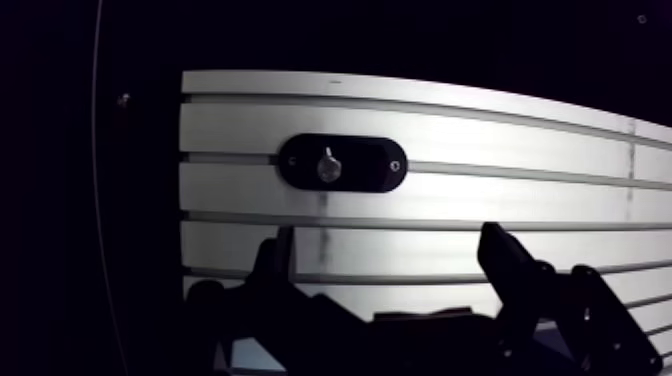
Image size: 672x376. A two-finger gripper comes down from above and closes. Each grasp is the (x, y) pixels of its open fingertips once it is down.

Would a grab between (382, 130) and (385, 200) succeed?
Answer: Yes

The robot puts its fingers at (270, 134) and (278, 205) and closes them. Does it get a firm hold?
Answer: No

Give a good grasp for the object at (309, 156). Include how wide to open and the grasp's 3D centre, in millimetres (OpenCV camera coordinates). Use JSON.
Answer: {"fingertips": [[345, 204], [346, 124]], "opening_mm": 65, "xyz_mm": [20, -22, 312]}

